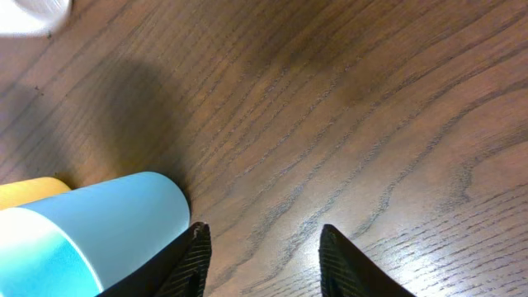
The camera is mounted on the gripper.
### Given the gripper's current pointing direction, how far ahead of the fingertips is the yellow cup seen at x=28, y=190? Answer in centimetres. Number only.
9.7

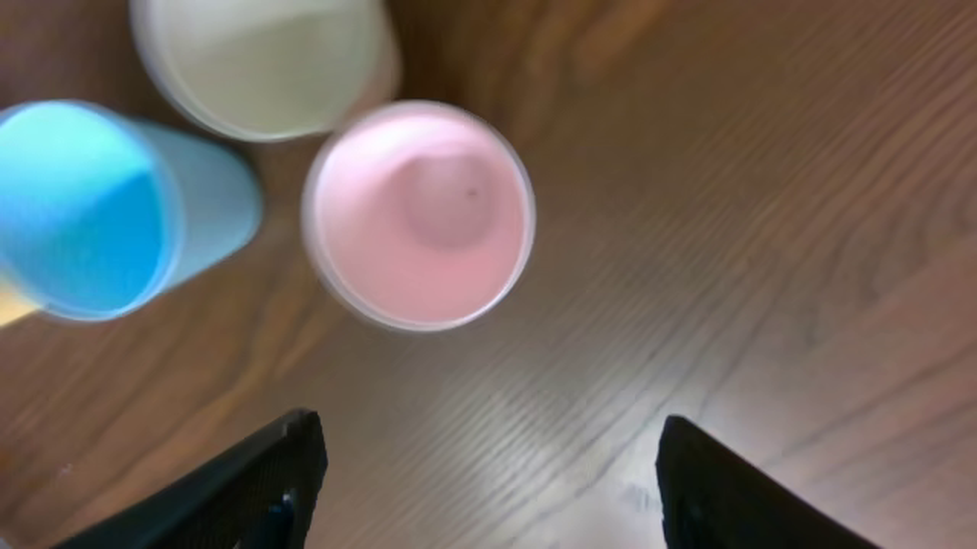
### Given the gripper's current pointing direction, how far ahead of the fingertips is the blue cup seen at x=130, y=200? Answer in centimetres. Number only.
15.0

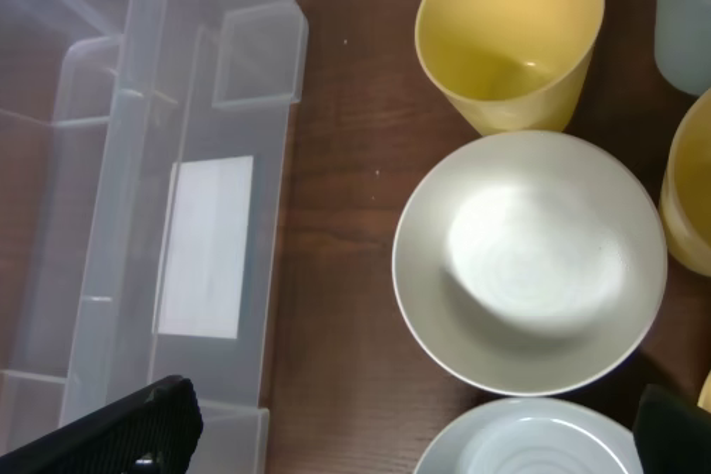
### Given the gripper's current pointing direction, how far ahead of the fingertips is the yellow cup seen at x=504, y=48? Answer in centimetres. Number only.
20.1

